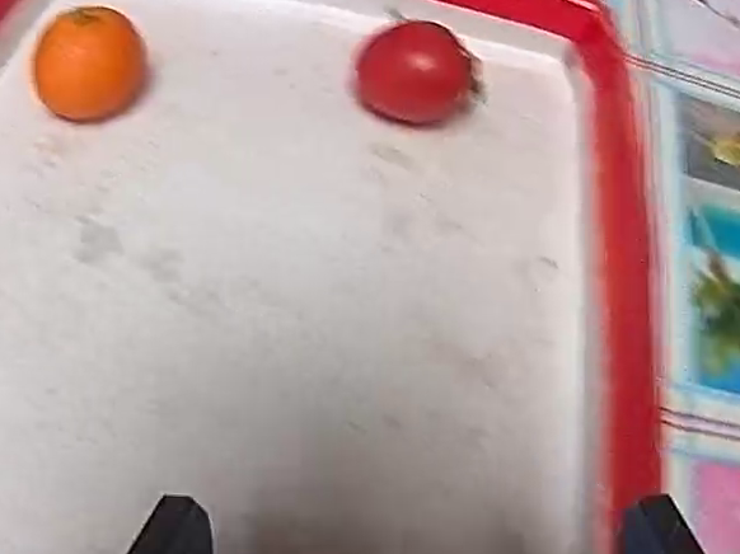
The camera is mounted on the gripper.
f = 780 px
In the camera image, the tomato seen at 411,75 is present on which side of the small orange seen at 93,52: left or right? Right
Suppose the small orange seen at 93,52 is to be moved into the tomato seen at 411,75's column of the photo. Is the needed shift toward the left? No
